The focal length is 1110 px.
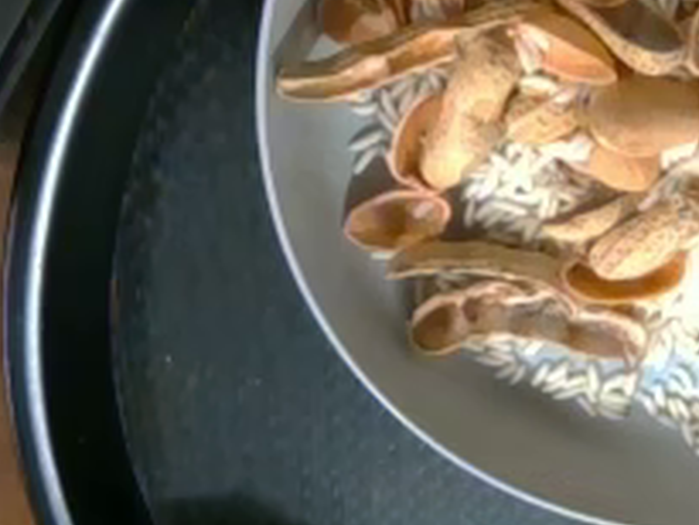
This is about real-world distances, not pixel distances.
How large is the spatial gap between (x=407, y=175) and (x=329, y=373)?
0.06m

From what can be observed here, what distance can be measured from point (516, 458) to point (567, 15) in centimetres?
9.7

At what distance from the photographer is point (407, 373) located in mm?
222

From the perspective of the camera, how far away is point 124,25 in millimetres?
186

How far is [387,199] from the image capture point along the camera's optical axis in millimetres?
210

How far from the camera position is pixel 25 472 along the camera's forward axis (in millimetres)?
231

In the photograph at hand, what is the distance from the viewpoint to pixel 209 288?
0.764ft

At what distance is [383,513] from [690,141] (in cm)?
12.2

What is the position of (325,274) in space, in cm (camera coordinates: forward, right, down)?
(20.9, -0.4, 0.2)

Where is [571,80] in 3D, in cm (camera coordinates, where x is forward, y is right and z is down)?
(18.2, 3.7, -3.1)

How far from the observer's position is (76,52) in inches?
7.33

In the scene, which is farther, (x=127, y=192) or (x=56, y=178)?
(x=127, y=192)

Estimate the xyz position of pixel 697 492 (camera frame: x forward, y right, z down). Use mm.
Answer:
(235, 76, 50)

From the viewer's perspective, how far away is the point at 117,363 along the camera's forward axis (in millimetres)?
244

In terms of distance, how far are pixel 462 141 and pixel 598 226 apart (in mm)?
29

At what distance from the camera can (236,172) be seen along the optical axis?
0.22 metres

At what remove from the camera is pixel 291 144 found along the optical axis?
0.20 meters

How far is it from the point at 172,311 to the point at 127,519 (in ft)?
0.18
